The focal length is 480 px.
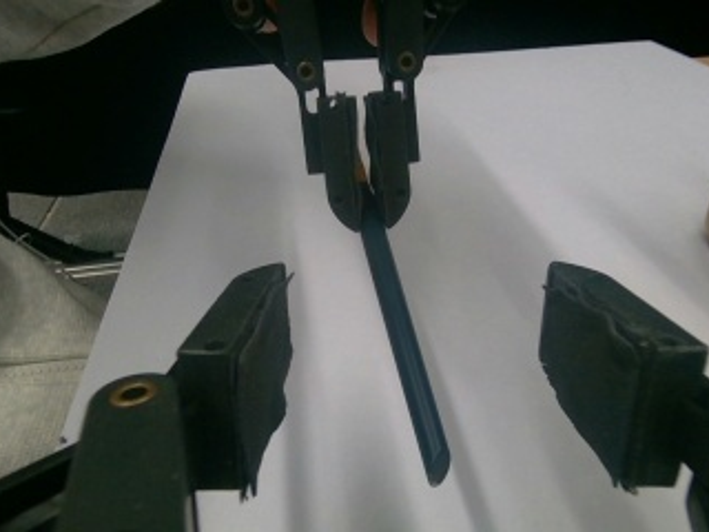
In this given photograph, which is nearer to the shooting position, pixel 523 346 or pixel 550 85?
pixel 523 346

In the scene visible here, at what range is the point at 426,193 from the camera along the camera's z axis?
0.284m

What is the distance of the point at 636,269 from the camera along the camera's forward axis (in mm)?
224

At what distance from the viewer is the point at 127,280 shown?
0.233 meters

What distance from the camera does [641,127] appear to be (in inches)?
13.73

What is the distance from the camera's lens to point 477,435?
16.1 cm

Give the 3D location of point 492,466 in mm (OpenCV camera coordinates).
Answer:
(44, 64, 152)

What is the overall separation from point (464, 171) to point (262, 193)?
126 millimetres

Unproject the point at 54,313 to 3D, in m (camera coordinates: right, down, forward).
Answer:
(-0.162, 0.026, 0.265)

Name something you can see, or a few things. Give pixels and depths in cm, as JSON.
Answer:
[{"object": "dark blue pencil", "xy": [404, 333], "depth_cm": 11.9}]

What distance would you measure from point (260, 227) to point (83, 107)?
1.026 metres

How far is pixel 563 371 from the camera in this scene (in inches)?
3.51

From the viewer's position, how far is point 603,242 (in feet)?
0.791

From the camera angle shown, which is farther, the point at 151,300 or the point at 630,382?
the point at 151,300

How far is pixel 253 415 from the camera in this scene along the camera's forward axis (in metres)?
0.076

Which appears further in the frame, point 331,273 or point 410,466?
point 331,273

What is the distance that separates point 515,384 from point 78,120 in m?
1.199

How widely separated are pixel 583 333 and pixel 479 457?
0.291 ft
